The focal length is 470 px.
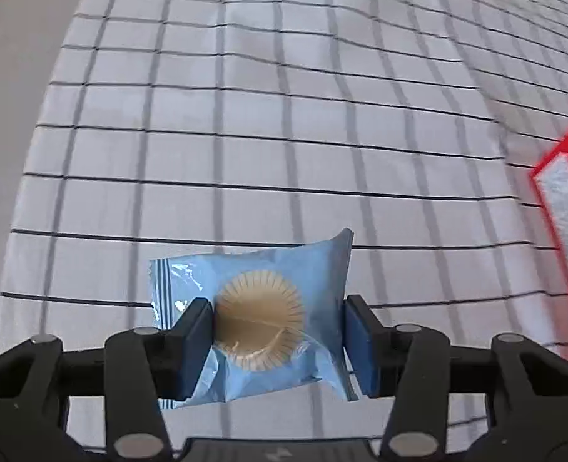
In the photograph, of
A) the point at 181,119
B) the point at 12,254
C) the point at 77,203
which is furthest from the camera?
the point at 181,119

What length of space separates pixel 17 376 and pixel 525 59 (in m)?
0.538

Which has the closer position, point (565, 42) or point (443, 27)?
point (443, 27)

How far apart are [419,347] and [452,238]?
0.764 feet

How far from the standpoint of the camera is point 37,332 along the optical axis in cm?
21.8

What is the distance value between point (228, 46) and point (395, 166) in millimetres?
158

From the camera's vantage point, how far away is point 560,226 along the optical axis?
32.6 centimetres

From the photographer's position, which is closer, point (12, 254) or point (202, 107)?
point (12, 254)

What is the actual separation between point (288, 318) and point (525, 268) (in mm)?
240

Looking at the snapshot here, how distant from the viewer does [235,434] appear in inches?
8.72

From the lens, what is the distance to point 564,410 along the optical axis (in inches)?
2.48

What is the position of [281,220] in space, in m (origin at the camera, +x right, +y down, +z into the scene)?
(-0.002, -0.007, 0.285)

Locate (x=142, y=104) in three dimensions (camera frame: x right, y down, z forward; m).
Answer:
(-0.096, -0.085, 0.299)

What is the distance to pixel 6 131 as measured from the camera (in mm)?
267

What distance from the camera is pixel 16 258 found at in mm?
232

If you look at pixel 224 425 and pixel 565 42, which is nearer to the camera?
pixel 224 425

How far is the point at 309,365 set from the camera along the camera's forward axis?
0.142 m

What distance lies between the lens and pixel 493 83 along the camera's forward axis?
0.409 metres

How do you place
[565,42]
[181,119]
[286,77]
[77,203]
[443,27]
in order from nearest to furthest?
[77,203], [181,119], [286,77], [443,27], [565,42]

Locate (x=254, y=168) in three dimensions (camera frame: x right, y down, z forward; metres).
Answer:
(-0.019, -0.040, 0.297)

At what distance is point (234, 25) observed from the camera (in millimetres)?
355

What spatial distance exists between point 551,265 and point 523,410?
306 mm

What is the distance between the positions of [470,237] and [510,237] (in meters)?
0.039
